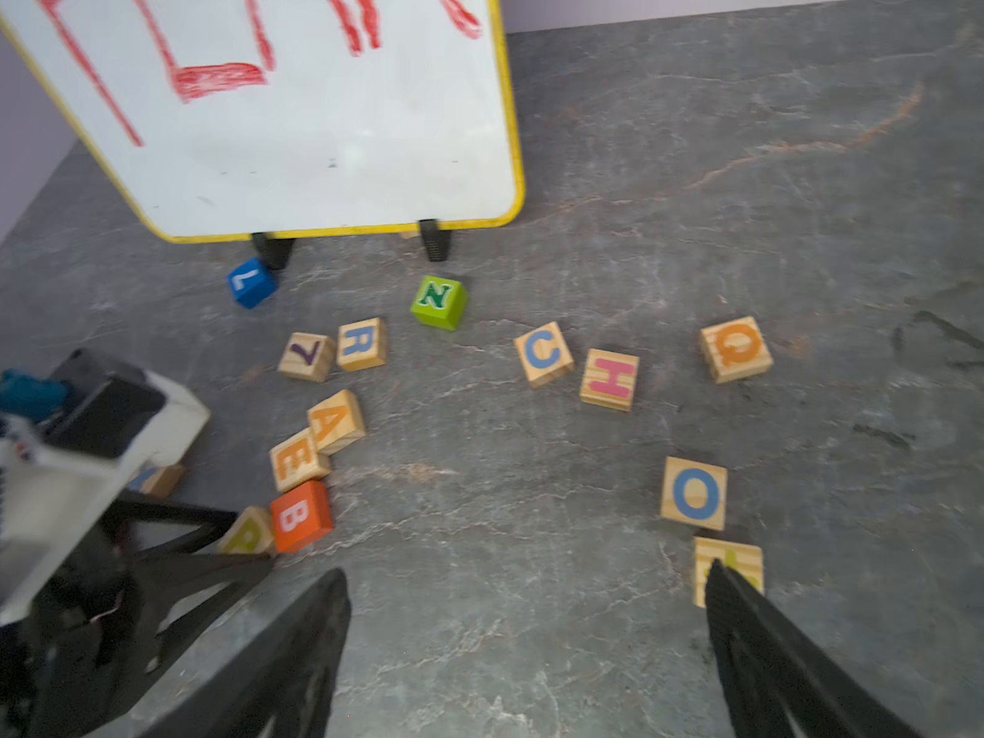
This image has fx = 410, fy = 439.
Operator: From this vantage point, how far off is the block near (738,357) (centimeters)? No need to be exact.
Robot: 24cm
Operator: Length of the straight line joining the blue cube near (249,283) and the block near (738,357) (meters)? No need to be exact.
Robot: 0.36m
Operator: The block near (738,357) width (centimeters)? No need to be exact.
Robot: 3cm
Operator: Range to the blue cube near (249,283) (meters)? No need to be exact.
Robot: 0.34m
